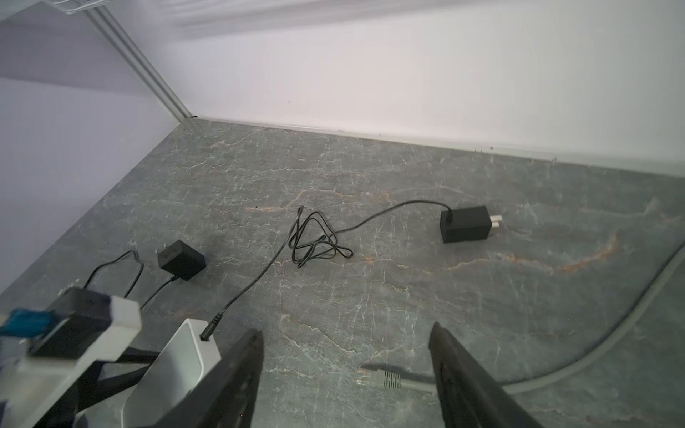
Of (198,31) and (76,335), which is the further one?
(198,31)

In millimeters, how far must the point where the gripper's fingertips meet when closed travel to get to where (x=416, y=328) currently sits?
191

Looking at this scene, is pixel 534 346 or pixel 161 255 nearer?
pixel 534 346

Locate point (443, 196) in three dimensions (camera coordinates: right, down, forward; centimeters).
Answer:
(13.6, -1.2, 33.6)

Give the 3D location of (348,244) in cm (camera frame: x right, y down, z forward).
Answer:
(0.3, 5.0, 32.9)

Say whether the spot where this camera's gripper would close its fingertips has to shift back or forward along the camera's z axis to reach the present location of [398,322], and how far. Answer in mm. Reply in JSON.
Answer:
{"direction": "forward", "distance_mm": 167}

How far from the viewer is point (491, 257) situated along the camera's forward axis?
276 millimetres

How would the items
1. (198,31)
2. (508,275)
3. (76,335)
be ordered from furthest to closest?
(198,31) > (508,275) > (76,335)

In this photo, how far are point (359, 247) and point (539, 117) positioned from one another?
0.29m

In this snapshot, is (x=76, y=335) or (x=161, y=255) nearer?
(x=76, y=335)

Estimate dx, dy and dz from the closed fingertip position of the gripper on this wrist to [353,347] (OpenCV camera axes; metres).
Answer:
(0.009, 0.093, 0.165)

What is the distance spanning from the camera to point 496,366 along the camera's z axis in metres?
0.22

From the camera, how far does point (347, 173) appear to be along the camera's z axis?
404 millimetres

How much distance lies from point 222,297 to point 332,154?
0.28m

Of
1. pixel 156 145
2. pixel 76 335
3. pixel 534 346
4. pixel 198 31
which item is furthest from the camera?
pixel 156 145

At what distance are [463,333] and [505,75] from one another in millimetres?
294

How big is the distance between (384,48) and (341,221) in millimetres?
241

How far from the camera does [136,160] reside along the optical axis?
0.64 m

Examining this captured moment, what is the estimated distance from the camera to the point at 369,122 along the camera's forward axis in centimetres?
44.0

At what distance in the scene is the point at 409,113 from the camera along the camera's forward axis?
39.7 centimetres

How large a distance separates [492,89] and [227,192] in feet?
1.49

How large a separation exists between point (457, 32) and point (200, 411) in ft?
1.25

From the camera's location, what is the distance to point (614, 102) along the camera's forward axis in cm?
27.8

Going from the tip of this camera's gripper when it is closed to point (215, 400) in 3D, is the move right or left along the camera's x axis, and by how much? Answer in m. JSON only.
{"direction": "left", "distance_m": 0.032}

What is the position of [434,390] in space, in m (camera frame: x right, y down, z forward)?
(0.080, 0.157, 0.217)

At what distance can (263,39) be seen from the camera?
0.42m

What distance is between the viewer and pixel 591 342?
21.6 centimetres
